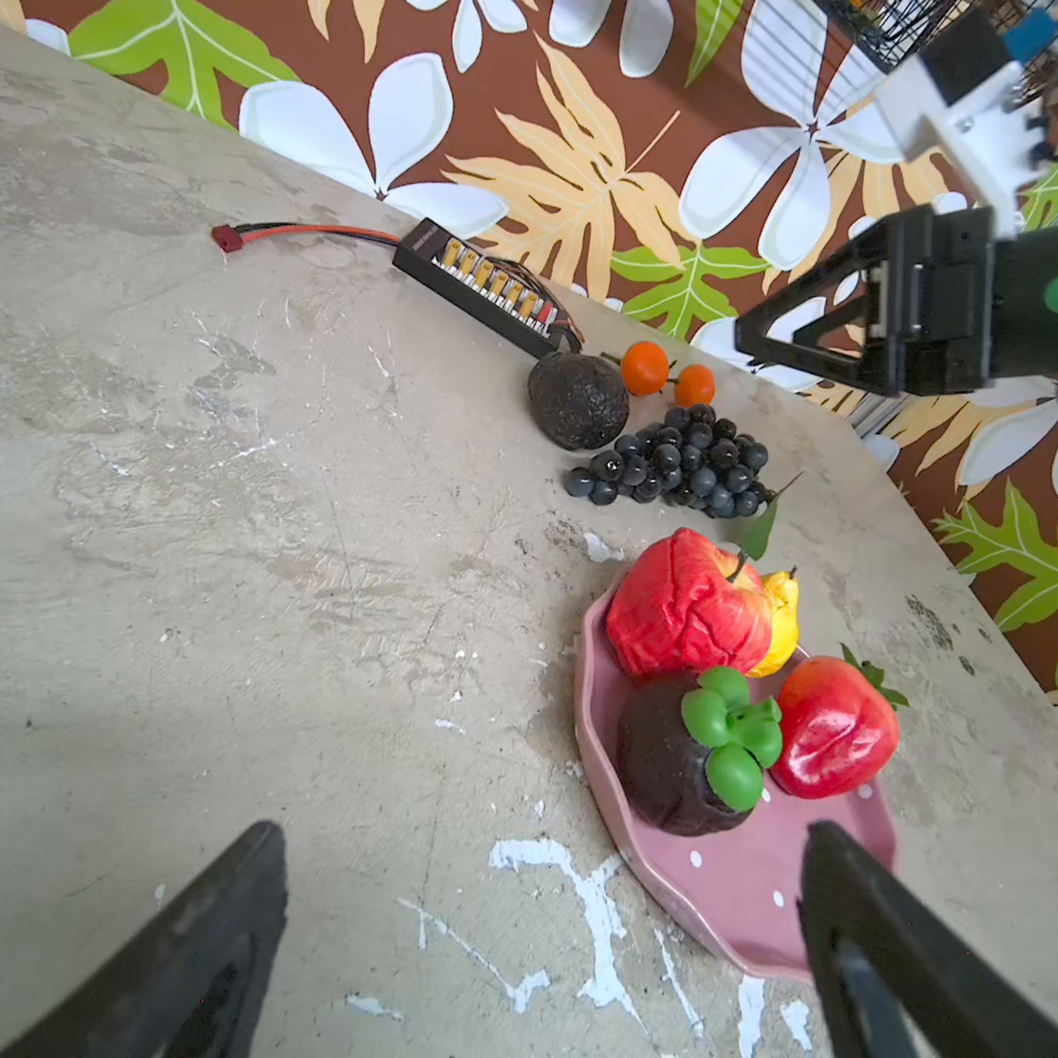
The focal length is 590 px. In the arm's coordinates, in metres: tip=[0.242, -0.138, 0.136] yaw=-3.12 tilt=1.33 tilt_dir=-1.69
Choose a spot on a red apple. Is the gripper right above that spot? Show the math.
Red apple: pixel (692, 607)
Going straight down, the gripper lands at: (321, 1014)
Offset right in the image ≈ 0.108 m
Offset up in the image ≈ 0.133 m
Image right, in the arm's axes = (cos(yaw), sin(yaw)) = (cos(-3.12), sin(-3.12)) = (-1.000, -0.022)
Image up, in the arm's axes = (-sin(yaw), cos(yaw)) = (0.022, -1.000)
Move = offset right × image right + offset up × image up = 0.108 × (-1.000, -0.022) + 0.133 × (0.022, -1.000) = (-0.105, -0.135) m
New position = tip + move = (0.242, -0.138) + (-0.105, -0.135) = (0.137, -0.273) m
Length of the move = √((-0.105)² + (-0.135)²) = 0.171 m
Lined up (within 0.02 m)? 0.171 ≥ 0.02, so no
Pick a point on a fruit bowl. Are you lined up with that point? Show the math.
Fruit bowl: pixel (721, 879)
Going straight down, the gripper lands at: (321, 1014)
Offset right in the image ≈ 0.155 m
Offset up in the image ≈ 0.055 m
Image right, in the arm's axes = (cos(yaw), sin(yaw)) = (cos(-3.12), sin(-3.12)) = (-1.000, -0.022)
Image up, in the arm's axes = (-sin(yaw), cos(yaw)) = (0.022, -1.000)
Move = offset right × image right + offset up × image up = 0.155 × (-1.000, -0.022) + 0.055 × (0.022, -1.000) = (-0.154, -0.058) m
New position = tip + move = (0.242, -0.138) + (-0.154, -0.058) = (0.088, -0.196) m
Length of the move = √((-0.154)² + (-0.058)²) = 0.165 m
Lined up (within 0.02 m)? 0.165 ≥ 0.02, so no
